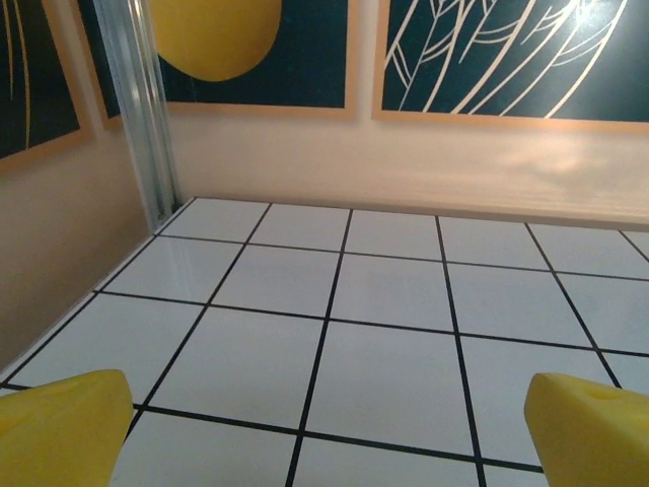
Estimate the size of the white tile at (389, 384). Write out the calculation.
Physical size ≈ 9.5 cm
Endpoints: (318, 375), (463, 395)
Size in the image = √((463 − 318)² + (395 − 375)²) = 146 px
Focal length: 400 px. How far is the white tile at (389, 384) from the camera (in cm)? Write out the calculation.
Distance from the camera = focal length × physical size / size in the image = 400 × 9.5 / 146 = 26.0 cm
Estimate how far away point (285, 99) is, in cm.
45.9
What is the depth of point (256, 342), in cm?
29.5
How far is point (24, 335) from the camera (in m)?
0.327
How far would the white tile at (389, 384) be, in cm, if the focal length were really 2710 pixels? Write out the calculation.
Distance from the camera = focal length × physical size / size in the image = 2710 × 9.5 / 146 = 176.3 cm
